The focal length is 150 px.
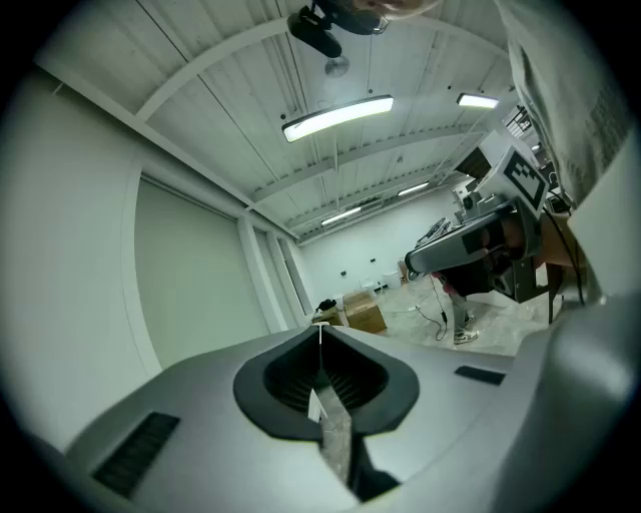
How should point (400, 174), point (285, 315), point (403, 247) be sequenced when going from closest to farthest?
point (285, 315)
point (400, 174)
point (403, 247)

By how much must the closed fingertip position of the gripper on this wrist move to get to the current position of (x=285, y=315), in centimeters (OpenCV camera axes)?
(-64.2, 107.5, 257.7)

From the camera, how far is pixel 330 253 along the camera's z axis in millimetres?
4719

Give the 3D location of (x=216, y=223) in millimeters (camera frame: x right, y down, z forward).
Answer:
(-1350, -407, 1747)

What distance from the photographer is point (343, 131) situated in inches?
67.72

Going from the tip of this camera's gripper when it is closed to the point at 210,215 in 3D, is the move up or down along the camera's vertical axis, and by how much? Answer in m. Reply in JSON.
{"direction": "up", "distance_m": 0.553}

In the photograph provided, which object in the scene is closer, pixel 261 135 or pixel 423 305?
pixel 261 135

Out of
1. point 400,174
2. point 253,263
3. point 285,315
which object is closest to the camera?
point 253,263

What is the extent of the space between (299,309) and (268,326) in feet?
3.56

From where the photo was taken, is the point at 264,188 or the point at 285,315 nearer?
the point at 264,188

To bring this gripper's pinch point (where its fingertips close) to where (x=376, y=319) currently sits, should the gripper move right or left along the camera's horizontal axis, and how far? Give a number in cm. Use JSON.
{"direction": "right", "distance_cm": 94.6}

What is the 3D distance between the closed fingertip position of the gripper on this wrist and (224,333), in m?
1.61

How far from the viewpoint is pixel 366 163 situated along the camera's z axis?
2630mm

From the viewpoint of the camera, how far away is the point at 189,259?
1.16m

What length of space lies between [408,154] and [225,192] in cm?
360.6

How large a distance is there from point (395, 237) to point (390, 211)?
2.865 feet

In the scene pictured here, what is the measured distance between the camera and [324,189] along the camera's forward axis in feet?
10.06

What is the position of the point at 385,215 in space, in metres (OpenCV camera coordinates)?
(2.115, -1.267, 4.612)

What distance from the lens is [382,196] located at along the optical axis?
425.1 centimetres

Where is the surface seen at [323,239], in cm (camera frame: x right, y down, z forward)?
(9.9, -47.5, 478.3)

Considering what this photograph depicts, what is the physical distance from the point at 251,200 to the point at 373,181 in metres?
2.87

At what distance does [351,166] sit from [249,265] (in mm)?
2471

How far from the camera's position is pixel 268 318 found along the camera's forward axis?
2.04 meters

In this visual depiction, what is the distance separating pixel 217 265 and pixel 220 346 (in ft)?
2.85

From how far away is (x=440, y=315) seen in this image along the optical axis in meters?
1.92

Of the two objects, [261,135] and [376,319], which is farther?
[376,319]

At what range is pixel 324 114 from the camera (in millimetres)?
1083
